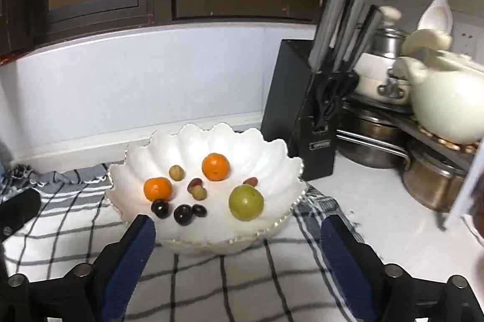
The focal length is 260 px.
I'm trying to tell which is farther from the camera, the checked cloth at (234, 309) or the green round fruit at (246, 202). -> The green round fruit.
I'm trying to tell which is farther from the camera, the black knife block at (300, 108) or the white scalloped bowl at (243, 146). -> The white scalloped bowl.
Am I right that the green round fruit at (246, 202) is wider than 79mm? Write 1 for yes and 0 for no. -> 0
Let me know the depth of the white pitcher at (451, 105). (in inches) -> 10.7in.
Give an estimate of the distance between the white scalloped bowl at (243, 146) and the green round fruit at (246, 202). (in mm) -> 149mm.
